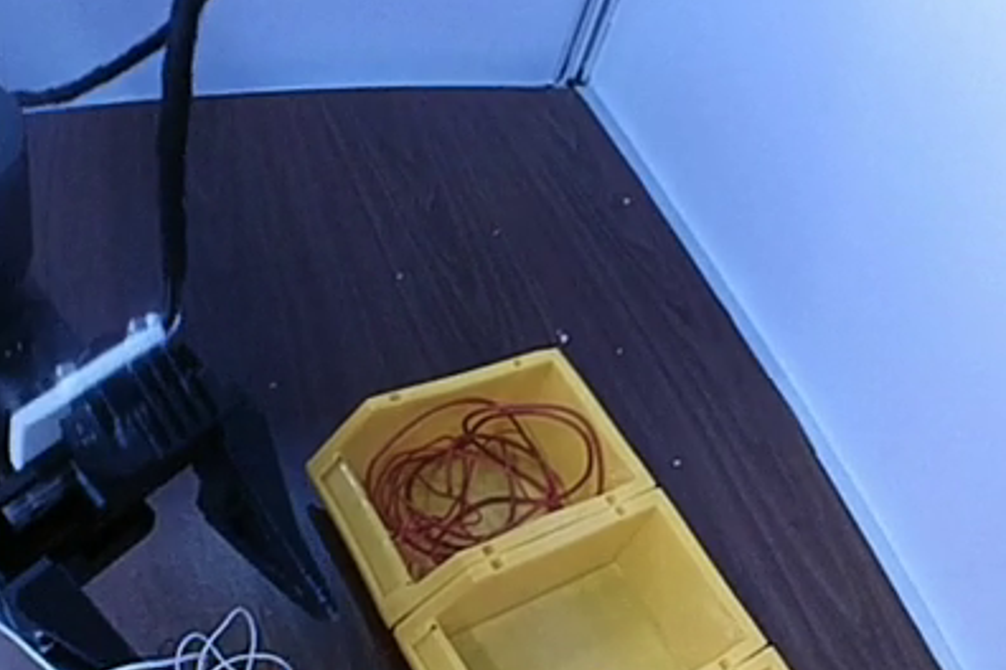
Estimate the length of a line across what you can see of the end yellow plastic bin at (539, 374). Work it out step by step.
Actual span ≈ 18.2 cm
Edges: (341, 533), (594, 398)
Span in the image = √((594 − 341)² + (533 − 398)²) = 287 px
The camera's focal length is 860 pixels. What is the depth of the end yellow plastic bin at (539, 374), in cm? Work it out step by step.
Distance from the camera = focal length × actual span ÷ span in the image = 860 × 18.2 ÷ 287 = 54.5 cm
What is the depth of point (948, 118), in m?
0.576
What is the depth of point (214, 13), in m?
0.749
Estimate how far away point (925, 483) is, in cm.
64.6
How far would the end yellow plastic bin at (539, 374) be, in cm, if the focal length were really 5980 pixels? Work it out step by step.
Distance from the camera = focal length × actual span ÷ span in the image = 5980 × 18.2 ÷ 287 = 379.2 cm
